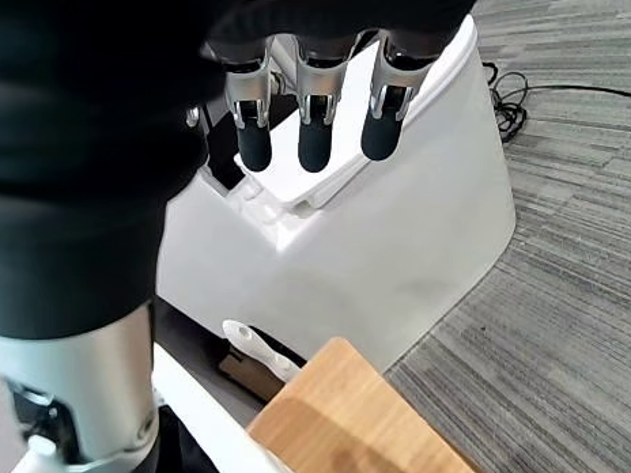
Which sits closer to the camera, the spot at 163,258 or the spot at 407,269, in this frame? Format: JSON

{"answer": "spot at 163,258"}

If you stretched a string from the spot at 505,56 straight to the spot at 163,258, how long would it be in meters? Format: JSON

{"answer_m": 1.183}

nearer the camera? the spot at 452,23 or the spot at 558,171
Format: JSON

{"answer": "spot at 452,23"}

